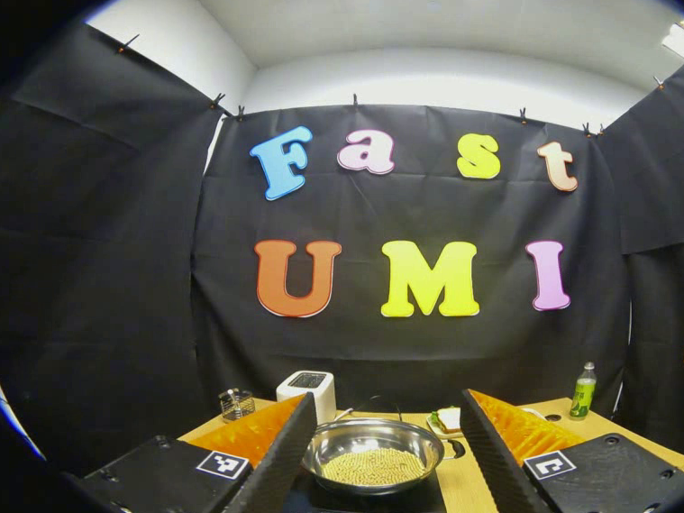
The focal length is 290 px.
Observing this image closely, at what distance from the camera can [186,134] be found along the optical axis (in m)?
0.947

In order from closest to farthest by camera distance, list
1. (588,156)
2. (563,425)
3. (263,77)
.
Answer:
(563,425) < (588,156) < (263,77)

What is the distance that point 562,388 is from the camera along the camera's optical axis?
2.333 feet

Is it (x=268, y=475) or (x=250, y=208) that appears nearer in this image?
(x=268, y=475)

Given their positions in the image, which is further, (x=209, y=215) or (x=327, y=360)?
(x=209, y=215)

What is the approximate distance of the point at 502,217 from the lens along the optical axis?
92.1 cm

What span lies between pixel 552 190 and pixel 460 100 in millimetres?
708

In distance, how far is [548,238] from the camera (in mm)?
863

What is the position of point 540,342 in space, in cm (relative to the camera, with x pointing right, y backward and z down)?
(67.6, -78.4, 33.9)

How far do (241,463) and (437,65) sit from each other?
209.4cm

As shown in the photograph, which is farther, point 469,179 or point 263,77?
point 263,77

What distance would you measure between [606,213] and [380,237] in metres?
0.971

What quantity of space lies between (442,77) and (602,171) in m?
1.069

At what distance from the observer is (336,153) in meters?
1.083

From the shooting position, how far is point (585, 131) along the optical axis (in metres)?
0.900

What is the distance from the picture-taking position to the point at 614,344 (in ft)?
2.257

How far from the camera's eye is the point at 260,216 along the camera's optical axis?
103.9 centimetres

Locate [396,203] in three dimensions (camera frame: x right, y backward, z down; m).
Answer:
(0.193, -1.008, -0.219)

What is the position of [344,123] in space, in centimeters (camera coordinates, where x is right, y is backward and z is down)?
(-1.3, -112.5, -65.1)

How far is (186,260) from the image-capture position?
0.950 meters

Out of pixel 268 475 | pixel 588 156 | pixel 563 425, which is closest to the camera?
pixel 268 475

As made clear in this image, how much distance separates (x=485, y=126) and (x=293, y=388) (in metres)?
1.290

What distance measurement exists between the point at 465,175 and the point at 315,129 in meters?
0.657
